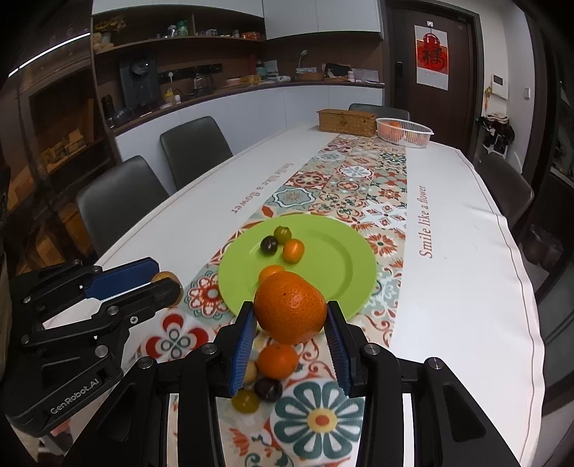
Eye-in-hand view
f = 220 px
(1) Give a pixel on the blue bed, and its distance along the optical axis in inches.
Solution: The camera can't see the blue bed from here.
(2) At what distance from the camera does the spot at pixel x=334, y=162 appear? Reply in plain English.
Solution: The z-distance from the camera to the spot at pixel x=334, y=162 is 24.3 inches.
(3) Locate a green plate and estimate the distance from the camera (inches).
Solution: x=344, y=277, 11.6 inches
